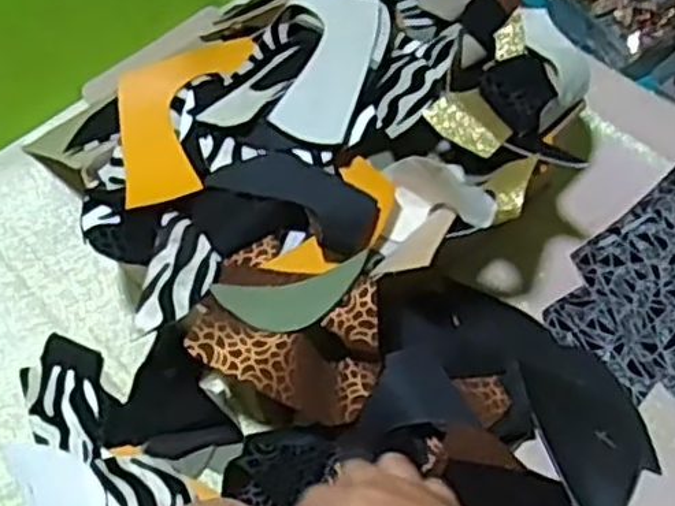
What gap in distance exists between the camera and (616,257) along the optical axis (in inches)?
26.83

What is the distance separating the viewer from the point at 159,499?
22.83 inches

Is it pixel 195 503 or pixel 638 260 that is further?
pixel 638 260

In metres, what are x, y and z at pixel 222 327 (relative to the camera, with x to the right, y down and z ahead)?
(-0.071, 0.046, 0.533)

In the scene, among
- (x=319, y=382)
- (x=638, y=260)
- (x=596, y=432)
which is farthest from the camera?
(x=638, y=260)

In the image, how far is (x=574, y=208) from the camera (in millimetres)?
714

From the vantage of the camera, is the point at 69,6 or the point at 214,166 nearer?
the point at 214,166

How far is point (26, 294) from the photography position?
677 mm

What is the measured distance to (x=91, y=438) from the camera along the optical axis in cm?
59.9

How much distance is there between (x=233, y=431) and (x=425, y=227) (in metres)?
0.196

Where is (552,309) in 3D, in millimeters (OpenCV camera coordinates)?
(162, 43, 669)

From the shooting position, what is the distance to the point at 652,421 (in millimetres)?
619

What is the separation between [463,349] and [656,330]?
142mm

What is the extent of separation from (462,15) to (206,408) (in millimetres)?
345

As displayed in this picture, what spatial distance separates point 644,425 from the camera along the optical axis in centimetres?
61.4

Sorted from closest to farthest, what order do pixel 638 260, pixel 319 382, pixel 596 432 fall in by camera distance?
pixel 319 382, pixel 596 432, pixel 638 260

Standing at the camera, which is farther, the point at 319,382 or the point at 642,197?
the point at 642,197

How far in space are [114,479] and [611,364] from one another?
14.18 inches

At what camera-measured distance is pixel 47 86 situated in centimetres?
75.9

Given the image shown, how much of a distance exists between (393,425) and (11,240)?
0.360m

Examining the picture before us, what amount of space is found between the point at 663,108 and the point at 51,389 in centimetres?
56.1

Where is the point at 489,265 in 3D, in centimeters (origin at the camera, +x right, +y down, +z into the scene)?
(11.9, 1.0, 69.1)

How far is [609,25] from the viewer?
36.27 inches
